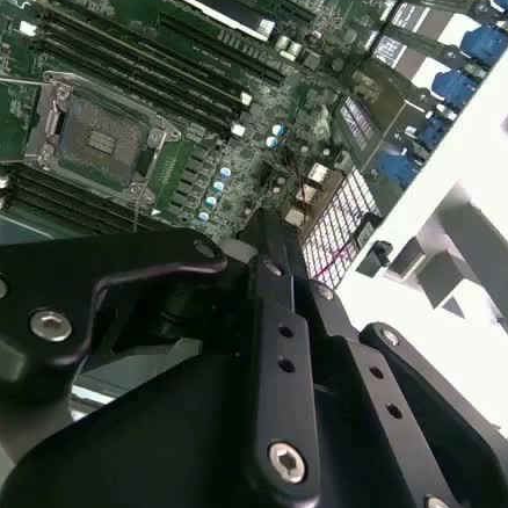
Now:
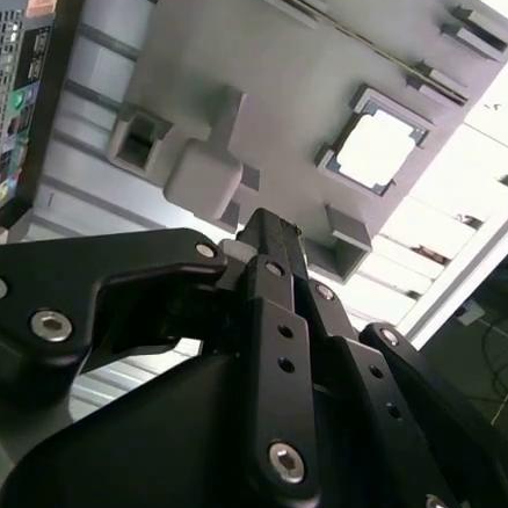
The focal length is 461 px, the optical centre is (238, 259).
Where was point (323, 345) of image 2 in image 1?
on the gripper
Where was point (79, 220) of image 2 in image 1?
hidden
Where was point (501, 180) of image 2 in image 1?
out of view
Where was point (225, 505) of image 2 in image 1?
on the gripper
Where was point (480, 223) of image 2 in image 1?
out of view
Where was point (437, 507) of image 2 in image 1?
on the gripper
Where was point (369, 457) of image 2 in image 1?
on the gripper
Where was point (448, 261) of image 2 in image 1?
out of view
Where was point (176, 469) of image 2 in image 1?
on the gripper
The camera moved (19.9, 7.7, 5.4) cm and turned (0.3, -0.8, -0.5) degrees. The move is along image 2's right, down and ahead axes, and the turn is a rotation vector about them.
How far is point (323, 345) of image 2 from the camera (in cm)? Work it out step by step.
In image 1: it moves with the camera, so can't triangulate
Estimated depth ≈ 10.6 cm
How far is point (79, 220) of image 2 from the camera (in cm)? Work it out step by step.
In image 1: hidden, so can't triangulate
Estimated depth ≈ 38.3 cm
